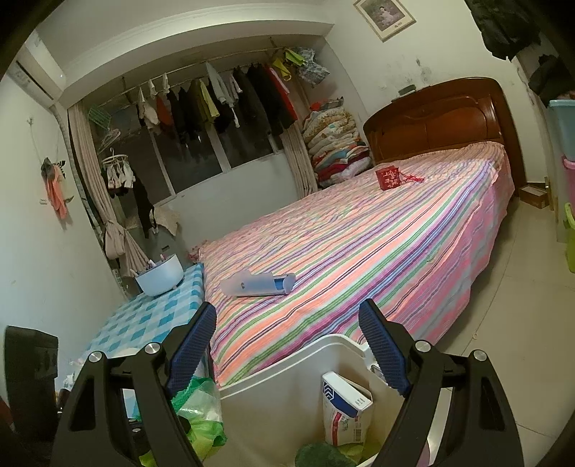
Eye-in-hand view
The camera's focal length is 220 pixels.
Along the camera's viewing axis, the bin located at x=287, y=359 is 0.24 metres out.
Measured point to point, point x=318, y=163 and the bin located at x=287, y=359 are 2.79 metres apart.
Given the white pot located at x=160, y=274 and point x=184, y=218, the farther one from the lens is point x=184, y=218.
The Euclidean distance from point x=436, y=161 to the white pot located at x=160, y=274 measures 1.64 metres.
